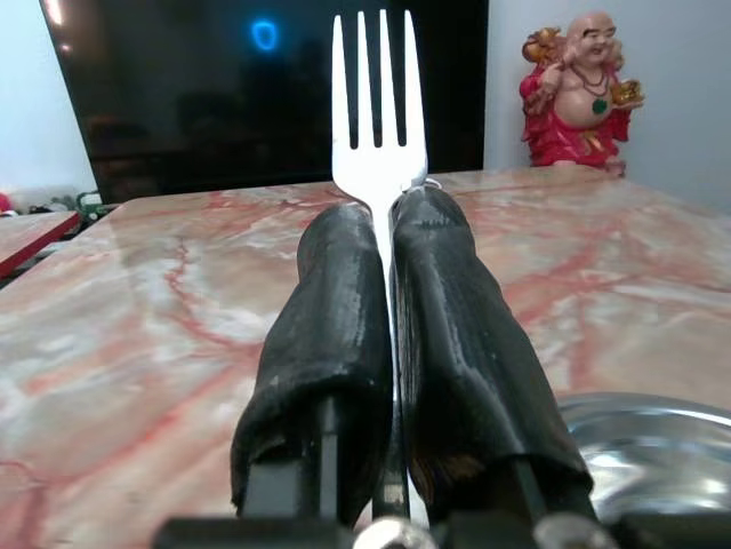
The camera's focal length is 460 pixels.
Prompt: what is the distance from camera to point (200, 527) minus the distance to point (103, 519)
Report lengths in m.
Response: -0.178 m

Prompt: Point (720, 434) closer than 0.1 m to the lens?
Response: No

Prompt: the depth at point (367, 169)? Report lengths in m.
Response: 0.110 m

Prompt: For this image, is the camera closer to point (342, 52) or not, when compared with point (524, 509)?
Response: No

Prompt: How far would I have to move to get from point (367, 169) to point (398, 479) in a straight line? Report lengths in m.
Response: 0.067 m

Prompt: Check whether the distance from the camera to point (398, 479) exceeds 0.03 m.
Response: Yes

